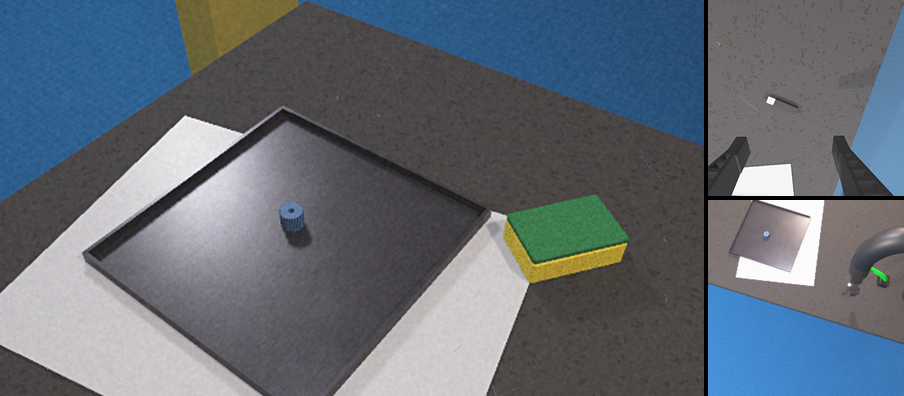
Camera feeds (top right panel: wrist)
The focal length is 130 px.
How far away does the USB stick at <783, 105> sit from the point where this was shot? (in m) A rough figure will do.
0.22 m
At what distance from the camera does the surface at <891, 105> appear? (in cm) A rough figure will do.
103 cm
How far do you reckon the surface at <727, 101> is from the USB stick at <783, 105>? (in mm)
94 mm
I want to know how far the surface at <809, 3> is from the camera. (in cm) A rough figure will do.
17 cm
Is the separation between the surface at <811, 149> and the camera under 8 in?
no
